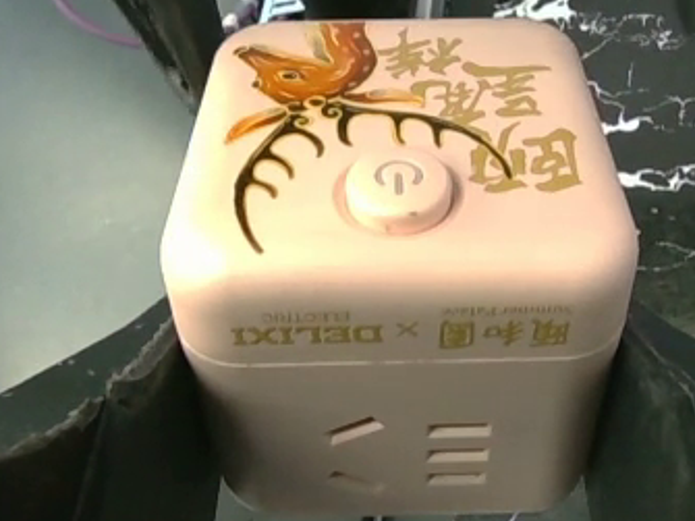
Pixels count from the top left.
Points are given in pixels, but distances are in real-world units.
Between point [538, 185] and point [156, 241], the distance is 44 centimeters.
The camera is separated from point [586, 463] by 12 centimeters.
Seen from the camera, point [357, 160] lies at a depth of 10 centimeters.
Along the camera's viewing axis, point [156, 241] is 51 centimeters out.
The camera sees point [552, 214] at a depth of 9 centimeters.
The distance from the camera to point [438, 426] is 11 centimeters.
